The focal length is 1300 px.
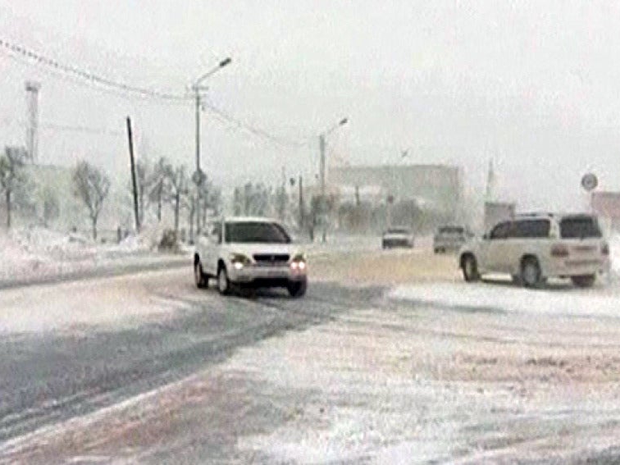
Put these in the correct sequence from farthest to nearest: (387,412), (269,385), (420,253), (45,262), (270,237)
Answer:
(420,253)
(45,262)
(270,237)
(269,385)
(387,412)

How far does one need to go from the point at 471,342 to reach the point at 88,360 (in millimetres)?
5400

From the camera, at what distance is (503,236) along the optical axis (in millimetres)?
35036

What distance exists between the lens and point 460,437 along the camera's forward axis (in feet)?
32.9

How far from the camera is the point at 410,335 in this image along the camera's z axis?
63.4ft

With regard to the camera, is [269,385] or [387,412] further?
[269,385]

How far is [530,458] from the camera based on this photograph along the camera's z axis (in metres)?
9.19

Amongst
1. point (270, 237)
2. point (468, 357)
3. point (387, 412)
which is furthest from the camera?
point (270, 237)

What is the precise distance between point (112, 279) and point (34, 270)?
310 inches

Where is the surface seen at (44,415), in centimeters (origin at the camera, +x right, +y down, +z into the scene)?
(-232, 160, 1148)

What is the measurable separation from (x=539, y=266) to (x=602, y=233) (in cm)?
221

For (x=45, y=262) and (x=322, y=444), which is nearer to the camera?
(x=322, y=444)

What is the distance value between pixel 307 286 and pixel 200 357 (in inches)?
622

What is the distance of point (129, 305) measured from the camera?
25.7 meters

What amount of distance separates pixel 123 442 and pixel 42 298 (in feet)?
57.3

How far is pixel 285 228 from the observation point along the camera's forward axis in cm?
3138

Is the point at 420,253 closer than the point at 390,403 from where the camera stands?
No

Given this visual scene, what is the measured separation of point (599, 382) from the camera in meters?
13.5

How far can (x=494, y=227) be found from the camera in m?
36.0

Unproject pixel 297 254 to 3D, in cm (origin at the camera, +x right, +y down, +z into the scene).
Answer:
(-28, 50, 2920)

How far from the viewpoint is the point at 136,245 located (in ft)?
232

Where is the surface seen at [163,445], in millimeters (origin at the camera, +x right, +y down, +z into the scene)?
(-1093, 1593, 9781)

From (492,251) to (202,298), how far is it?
10.2 m
